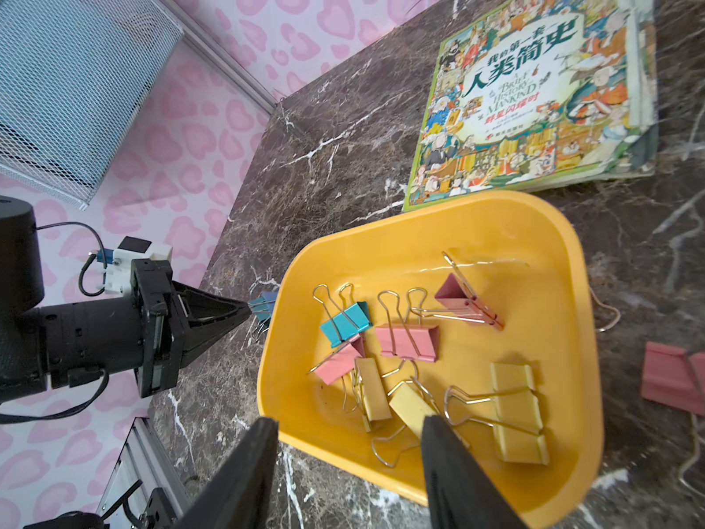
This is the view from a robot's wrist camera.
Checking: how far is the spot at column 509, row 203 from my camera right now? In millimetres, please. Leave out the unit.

180

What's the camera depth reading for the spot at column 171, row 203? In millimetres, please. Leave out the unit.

627

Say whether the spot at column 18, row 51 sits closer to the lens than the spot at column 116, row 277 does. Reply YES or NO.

NO

